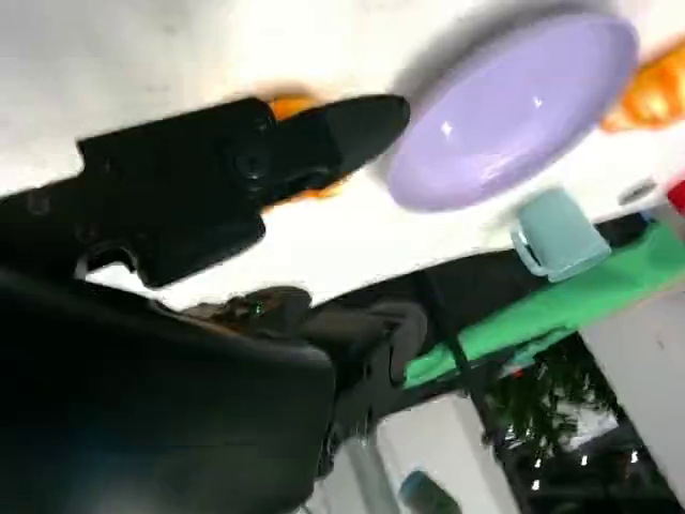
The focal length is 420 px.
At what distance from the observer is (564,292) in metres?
0.914

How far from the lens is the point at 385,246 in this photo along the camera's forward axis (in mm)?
504

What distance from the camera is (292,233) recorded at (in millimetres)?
404

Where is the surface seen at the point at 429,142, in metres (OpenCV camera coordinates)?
(0.071, -0.097, 0.344)

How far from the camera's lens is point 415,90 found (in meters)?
0.285

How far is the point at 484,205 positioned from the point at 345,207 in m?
0.189

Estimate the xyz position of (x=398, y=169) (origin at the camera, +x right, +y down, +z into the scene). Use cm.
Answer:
(4.5, -7.3, 33.6)

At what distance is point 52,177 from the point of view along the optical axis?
0.243 metres

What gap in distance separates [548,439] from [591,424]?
432 millimetres

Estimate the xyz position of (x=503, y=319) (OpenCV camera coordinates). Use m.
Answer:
(0.334, 0.122, 0.870)

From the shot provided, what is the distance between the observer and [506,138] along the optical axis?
14.72 inches

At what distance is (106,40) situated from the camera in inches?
7.33

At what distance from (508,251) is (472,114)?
0.650 meters

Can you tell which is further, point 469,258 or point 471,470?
point 471,470

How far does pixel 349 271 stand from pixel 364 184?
0.187 m

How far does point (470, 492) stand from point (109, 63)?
237.3cm

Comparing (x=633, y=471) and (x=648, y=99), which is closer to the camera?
(x=648, y=99)

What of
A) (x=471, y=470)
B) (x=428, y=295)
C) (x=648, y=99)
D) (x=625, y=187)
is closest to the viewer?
(x=648, y=99)

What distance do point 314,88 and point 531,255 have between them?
38.3cm

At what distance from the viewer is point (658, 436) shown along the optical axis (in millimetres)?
2260

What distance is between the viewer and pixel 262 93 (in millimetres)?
244

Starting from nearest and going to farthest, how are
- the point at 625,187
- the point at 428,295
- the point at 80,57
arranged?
the point at 80,57 → the point at 625,187 → the point at 428,295

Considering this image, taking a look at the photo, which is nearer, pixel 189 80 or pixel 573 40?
pixel 189 80
